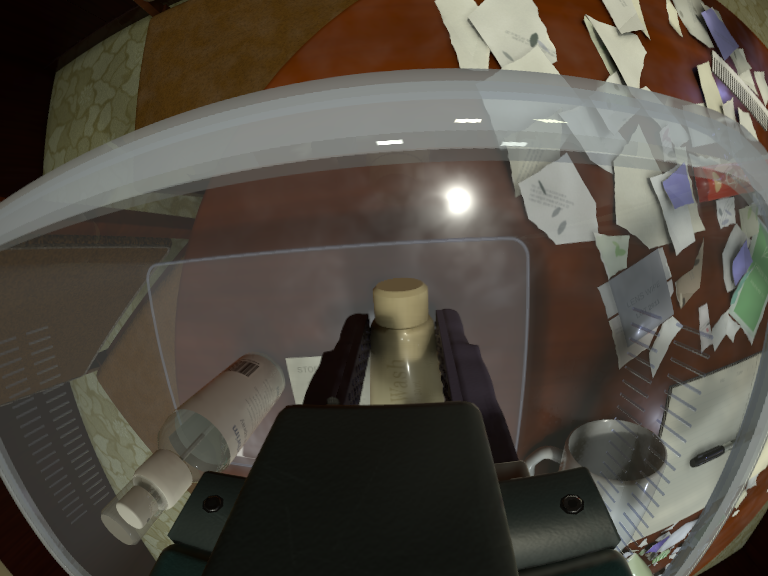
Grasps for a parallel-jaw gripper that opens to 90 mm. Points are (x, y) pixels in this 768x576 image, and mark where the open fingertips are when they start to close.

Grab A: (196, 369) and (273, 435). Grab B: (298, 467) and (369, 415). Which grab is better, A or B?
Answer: A

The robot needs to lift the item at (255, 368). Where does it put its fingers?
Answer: [[199, 363], [274, 438]]

